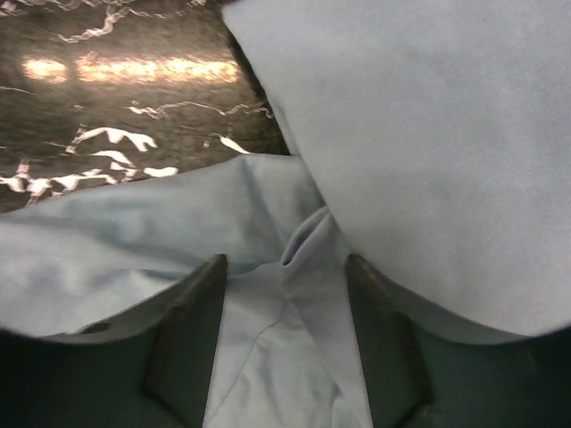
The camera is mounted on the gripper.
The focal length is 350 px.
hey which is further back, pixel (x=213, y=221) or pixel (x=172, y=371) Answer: pixel (x=213, y=221)
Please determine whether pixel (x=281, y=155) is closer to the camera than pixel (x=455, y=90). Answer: no
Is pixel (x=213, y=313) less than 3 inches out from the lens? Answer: no
